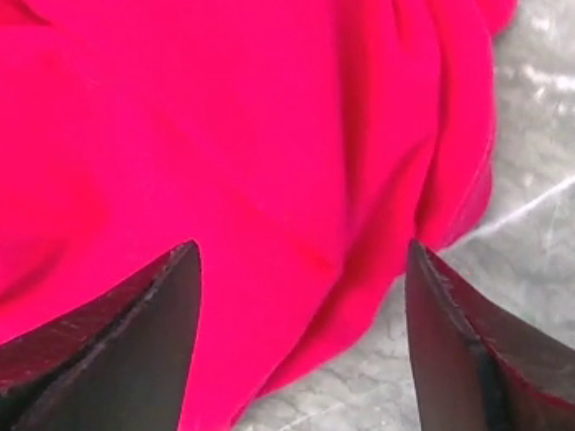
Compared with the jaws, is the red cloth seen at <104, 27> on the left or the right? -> Left.
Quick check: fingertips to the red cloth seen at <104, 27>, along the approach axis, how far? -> Approximately 6.3cm.
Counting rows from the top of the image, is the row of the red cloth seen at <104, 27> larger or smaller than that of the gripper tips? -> Smaller.
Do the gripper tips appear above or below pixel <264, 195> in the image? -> Below.
